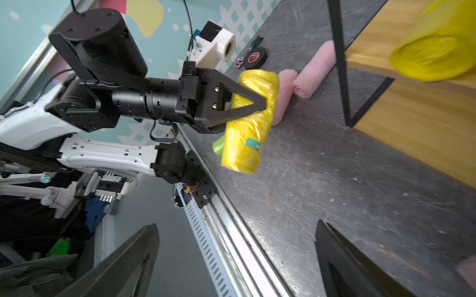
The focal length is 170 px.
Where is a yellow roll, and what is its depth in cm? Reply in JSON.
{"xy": [420, 55], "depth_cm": 14.5}
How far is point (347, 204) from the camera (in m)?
0.29
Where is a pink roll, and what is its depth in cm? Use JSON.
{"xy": [311, 76], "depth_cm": 39.3}
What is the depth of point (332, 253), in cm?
7.9
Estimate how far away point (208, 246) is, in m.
0.41
